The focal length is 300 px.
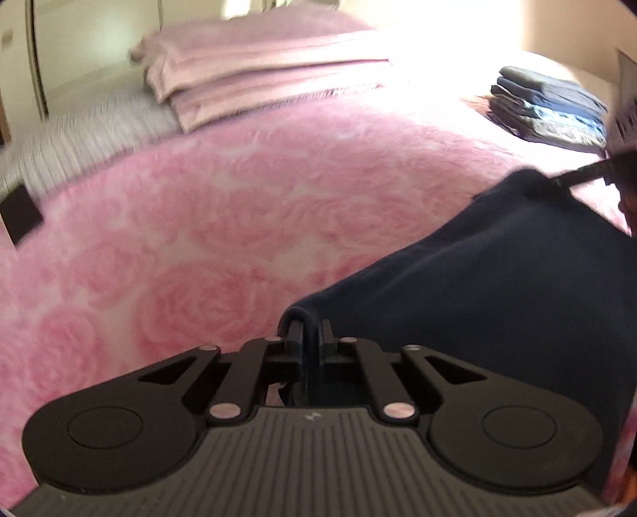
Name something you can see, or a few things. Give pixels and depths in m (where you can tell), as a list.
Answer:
- navy cloth (498,286)
- pink rose blanket (239,223): 0.301 m

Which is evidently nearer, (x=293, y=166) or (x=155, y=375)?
(x=155, y=375)

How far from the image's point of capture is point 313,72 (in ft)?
2.250

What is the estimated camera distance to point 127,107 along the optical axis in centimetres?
50.8

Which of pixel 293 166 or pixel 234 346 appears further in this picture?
pixel 293 166

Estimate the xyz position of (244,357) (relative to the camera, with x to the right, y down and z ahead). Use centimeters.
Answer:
(-2.2, 3.2, 8.8)

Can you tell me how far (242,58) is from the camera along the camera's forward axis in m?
0.553

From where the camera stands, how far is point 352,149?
454 millimetres

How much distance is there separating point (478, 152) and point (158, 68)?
2.213 ft

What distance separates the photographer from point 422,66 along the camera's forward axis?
999 millimetres

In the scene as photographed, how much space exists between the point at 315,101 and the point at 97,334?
0.740 meters

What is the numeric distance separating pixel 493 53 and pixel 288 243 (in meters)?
1.199

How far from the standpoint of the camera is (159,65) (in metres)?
0.483

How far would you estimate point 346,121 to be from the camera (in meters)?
0.576

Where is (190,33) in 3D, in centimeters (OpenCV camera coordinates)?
(-29.4, -53.4, 51.5)

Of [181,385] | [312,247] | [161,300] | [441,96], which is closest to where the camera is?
[181,385]

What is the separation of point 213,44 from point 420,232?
1.994 ft

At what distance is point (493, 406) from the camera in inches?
2.14
